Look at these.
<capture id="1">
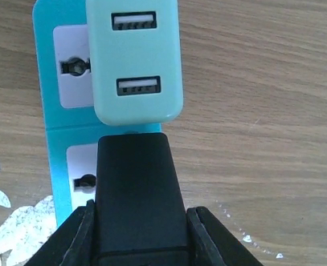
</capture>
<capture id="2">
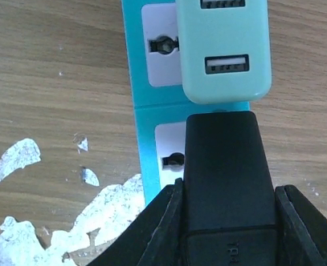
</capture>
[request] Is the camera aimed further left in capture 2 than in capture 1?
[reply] yes
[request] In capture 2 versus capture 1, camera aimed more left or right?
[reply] left
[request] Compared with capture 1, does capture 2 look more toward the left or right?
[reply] left
